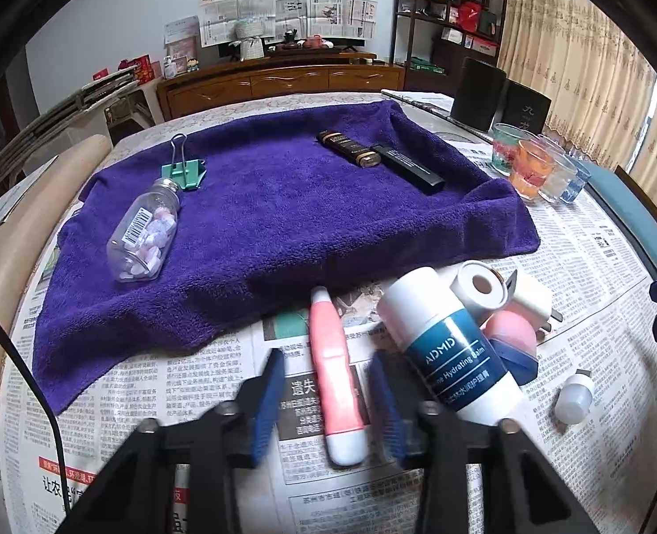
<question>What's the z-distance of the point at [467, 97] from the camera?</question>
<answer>about 323 mm</answer>
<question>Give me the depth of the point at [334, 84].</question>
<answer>about 1699 mm</answer>
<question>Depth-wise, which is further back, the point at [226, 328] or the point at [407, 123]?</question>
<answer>the point at [407, 123]</answer>
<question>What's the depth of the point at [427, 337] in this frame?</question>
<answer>about 99 mm</answer>
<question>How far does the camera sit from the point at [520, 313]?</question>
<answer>about 120 mm</answer>
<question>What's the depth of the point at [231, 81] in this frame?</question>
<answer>about 1496 mm</answer>
